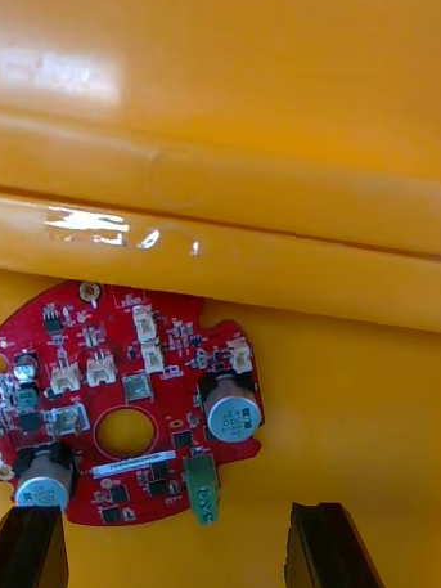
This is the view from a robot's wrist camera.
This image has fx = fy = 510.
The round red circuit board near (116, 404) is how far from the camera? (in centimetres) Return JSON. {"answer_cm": 16.1}
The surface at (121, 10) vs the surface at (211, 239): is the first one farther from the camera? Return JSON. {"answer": true}
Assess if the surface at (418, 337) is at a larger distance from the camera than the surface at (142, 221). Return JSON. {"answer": true}
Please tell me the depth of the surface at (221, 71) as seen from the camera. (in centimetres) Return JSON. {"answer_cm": 15.7}
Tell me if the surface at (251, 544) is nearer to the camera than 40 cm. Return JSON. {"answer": true}
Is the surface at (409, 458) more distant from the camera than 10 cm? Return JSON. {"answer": true}
